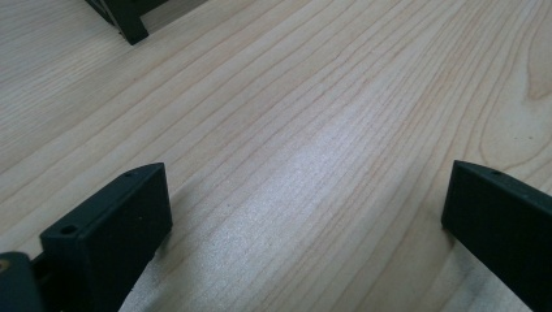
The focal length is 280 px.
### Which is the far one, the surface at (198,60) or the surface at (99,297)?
The surface at (198,60).

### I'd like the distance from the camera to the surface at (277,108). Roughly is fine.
9 centimeters.

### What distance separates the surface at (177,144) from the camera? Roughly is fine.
8 centimeters.

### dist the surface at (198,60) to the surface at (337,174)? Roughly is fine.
6 centimeters.

